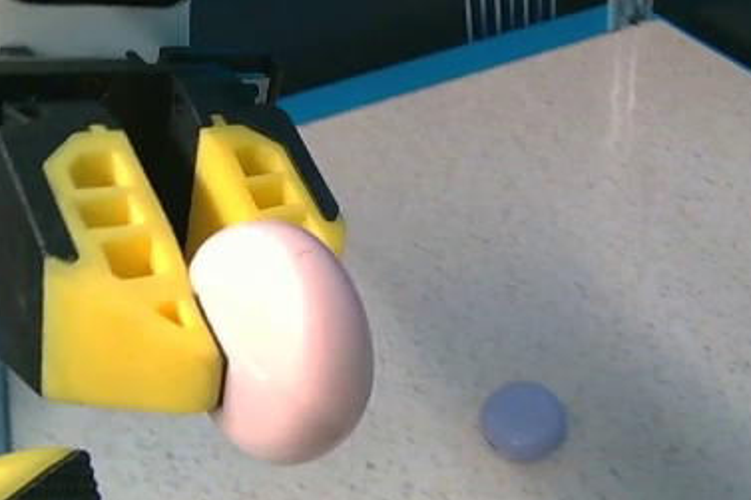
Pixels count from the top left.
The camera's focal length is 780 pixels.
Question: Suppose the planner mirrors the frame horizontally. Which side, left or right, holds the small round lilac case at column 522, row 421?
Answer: left

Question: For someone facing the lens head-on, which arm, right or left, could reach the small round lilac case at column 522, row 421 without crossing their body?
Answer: left

